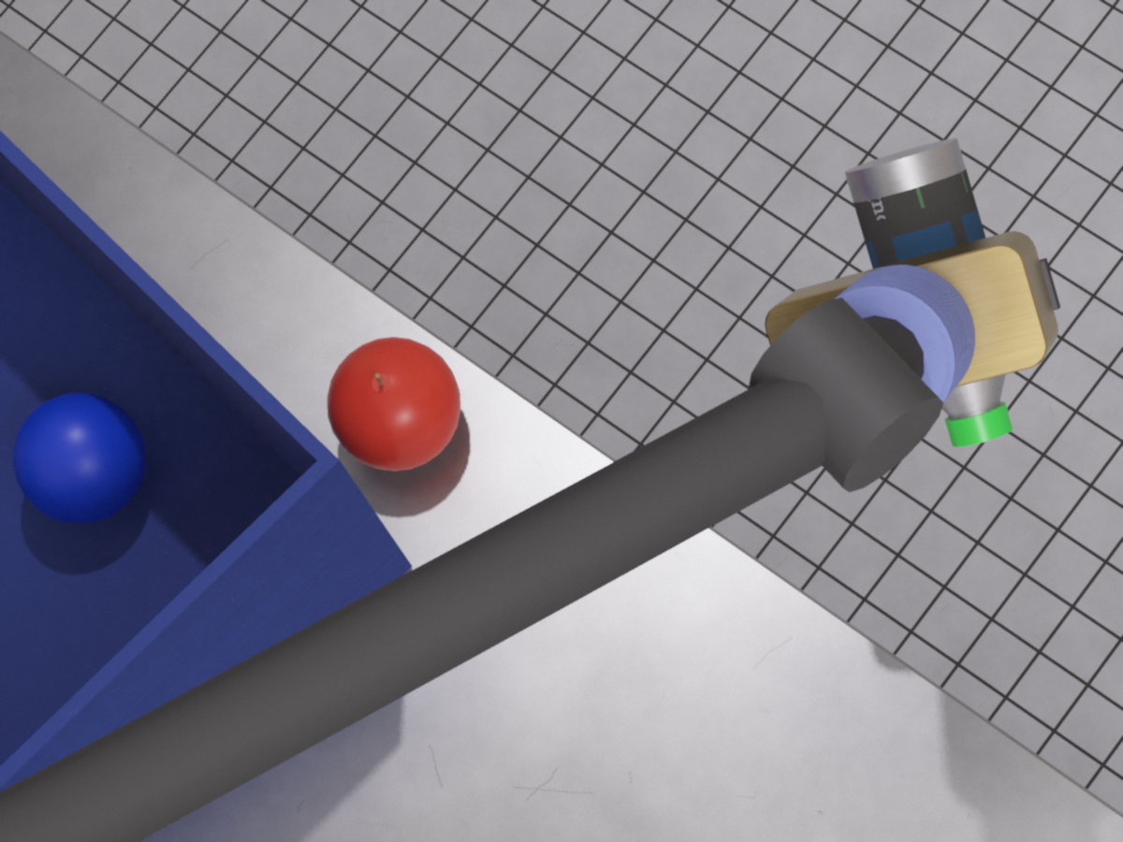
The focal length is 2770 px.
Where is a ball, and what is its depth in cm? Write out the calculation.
Position in the image: (79, 457)
Opposite edges: (13, 458), (145, 458)
Apparent span = 145 - 13 = 132 px
True span ≈ 6.6 cm
Distance from the camera = focal length × true span / apparent span = 2770 × 6.6 / 132 = 138.5 cm
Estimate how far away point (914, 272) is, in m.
1.197
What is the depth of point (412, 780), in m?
1.370
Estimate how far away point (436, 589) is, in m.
1.034
